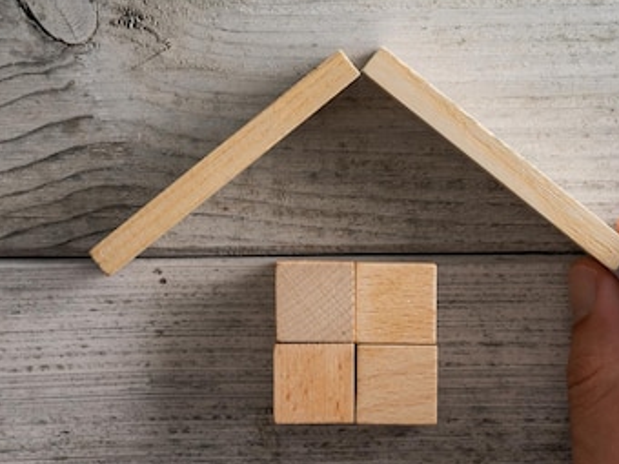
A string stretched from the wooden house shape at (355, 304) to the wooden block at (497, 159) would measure 5 centimetres.
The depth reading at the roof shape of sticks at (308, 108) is 42 centimetres.
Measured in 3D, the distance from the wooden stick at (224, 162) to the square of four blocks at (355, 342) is 6 centimetres.
